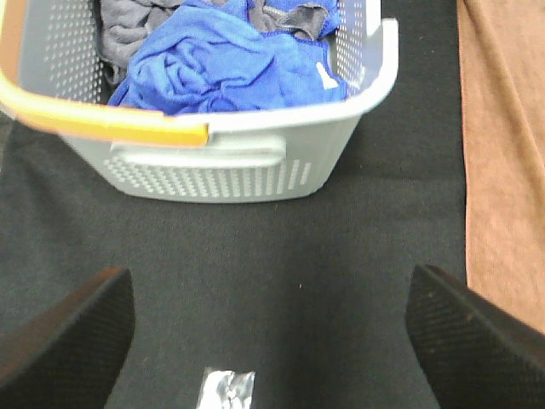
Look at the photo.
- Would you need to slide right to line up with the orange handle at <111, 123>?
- No
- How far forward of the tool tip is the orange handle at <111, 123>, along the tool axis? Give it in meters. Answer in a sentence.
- Moving straight along its axis, the tool tip reaches the level of the orange handle at <111, 123> after 0.150 meters.
